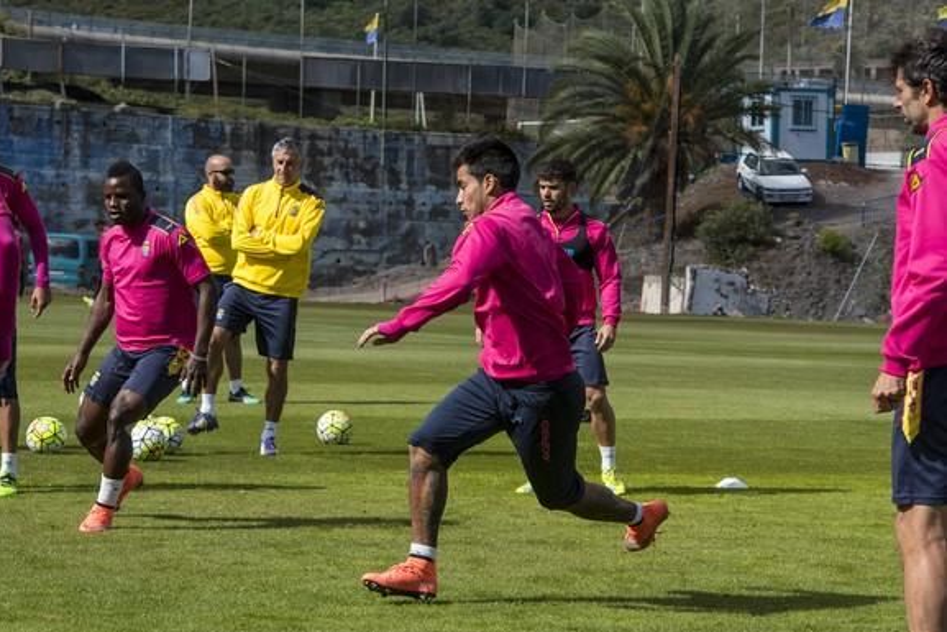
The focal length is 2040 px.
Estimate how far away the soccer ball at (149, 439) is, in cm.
1634.4
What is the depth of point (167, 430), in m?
16.83
